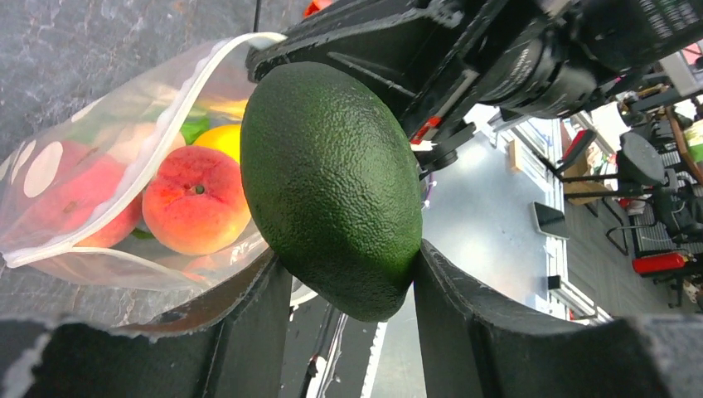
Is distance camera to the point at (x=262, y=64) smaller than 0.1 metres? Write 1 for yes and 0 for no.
0

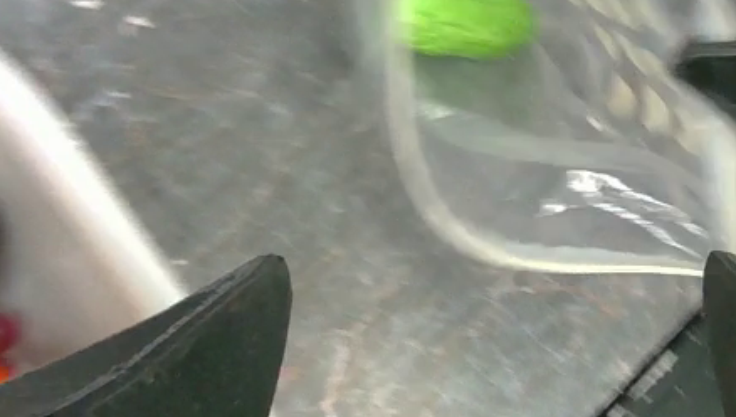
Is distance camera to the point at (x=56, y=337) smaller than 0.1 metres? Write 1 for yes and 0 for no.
0

